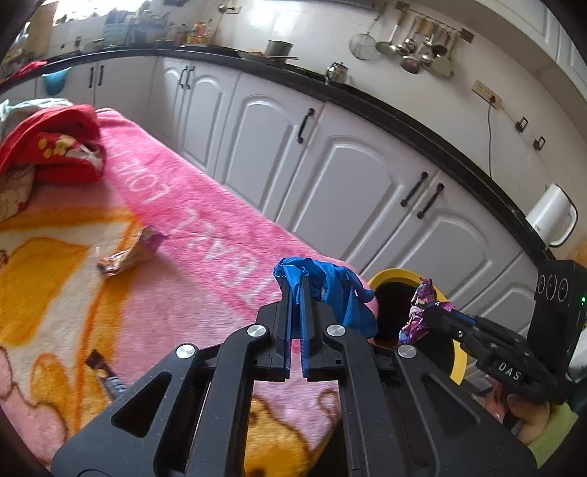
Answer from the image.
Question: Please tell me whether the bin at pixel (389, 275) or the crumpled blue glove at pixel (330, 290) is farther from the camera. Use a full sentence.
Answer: For the bin at pixel (389, 275) versus the crumpled blue glove at pixel (330, 290), the deeper object is the bin.

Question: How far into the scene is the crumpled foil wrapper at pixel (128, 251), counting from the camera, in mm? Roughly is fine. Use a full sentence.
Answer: From the lens, the crumpled foil wrapper at pixel (128, 251) is about 175 millimetres away.

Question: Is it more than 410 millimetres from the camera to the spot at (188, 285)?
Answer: Nope.

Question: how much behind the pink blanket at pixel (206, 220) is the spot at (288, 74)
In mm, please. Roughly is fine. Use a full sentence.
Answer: Behind the pink blanket at pixel (206, 220), at a greater camera distance, sits the spot at (288, 74), by 350 millimetres.

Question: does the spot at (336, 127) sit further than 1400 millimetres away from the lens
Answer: Nope.

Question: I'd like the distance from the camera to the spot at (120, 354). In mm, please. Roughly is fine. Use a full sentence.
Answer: From the lens, the spot at (120, 354) is about 123 millimetres away.

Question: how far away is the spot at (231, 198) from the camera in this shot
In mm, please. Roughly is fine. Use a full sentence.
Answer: Measured from the camera, the spot at (231, 198) is 318 millimetres away.

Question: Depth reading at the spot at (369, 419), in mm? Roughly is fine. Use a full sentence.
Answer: The z-distance from the camera to the spot at (369, 419) is 40 millimetres.

